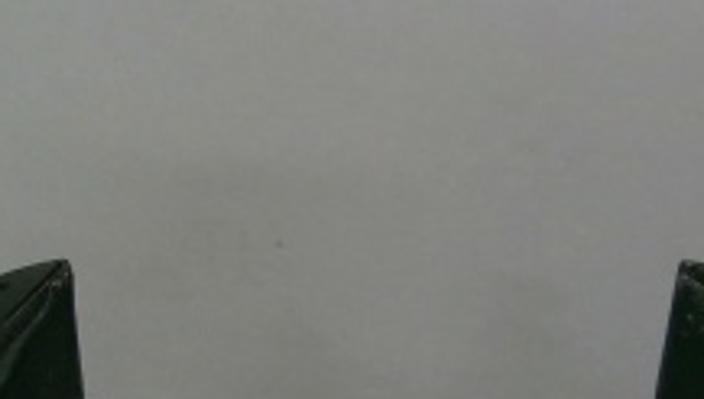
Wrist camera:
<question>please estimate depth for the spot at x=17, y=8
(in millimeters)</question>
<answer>200 mm</answer>
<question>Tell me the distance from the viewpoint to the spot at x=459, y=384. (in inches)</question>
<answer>5.5 in</answer>
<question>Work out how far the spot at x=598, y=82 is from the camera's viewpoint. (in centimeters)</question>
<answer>20.6 cm</answer>
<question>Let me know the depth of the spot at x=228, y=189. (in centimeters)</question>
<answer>16.5 cm</answer>
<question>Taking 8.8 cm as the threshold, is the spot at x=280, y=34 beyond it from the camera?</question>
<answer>yes</answer>
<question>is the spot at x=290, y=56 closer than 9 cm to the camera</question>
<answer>no</answer>
